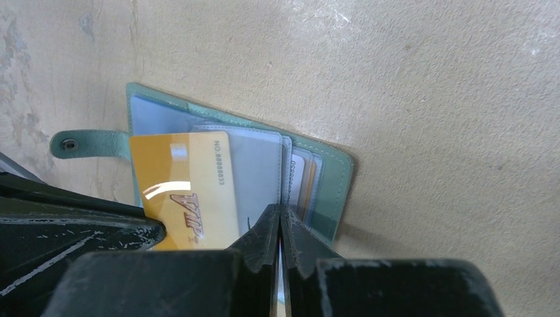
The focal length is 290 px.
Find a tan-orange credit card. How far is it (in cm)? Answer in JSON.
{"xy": [181, 161], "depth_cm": 15.3}
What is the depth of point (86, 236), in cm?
14.0
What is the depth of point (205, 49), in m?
0.153
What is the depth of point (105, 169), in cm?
24.3
